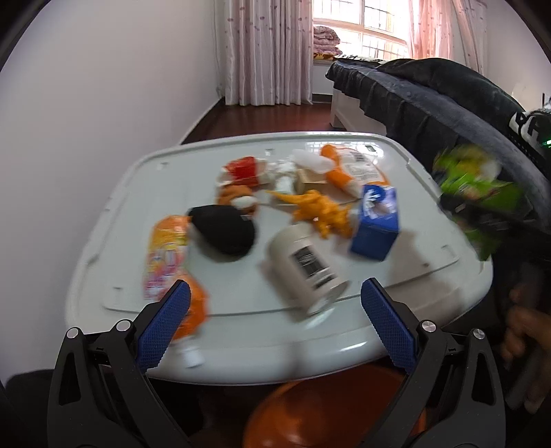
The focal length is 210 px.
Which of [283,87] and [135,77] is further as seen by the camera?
[283,87]

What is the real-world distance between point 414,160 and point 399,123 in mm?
197

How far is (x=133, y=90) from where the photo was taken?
561 mm

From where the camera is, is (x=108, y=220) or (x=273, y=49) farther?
(x=273, y=49)

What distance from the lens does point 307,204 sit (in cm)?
26.3

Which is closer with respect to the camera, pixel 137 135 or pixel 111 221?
pixel 111 221

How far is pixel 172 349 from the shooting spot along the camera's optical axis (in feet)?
0.525

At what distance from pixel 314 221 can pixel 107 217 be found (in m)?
0.345

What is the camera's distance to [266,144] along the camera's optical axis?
43.2 cm

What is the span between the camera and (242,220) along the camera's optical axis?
229 millimetres

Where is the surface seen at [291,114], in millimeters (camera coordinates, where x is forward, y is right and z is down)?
(1630, 125, -928)

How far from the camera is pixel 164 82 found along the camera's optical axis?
77.5 centimetres

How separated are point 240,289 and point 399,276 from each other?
183 millimetres

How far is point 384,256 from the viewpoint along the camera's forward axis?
0.223 meters

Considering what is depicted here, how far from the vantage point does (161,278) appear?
17.3 cm

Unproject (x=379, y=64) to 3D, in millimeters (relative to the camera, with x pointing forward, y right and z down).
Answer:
(666, 457, -709)

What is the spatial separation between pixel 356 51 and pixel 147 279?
9.893ft

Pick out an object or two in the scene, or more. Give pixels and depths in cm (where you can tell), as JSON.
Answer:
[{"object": "orange-white packet", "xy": [355, 169], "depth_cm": 31.4}, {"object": "red box", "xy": [243, 171], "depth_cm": 31.8}, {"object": "blue carton", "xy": [377, 222], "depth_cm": 20.2}, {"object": "table", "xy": [410, 290], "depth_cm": 20.1}, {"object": "orange bin", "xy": [331, 410]}, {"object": "orange toy dinosaur", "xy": [320, 210], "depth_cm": 25.6}]
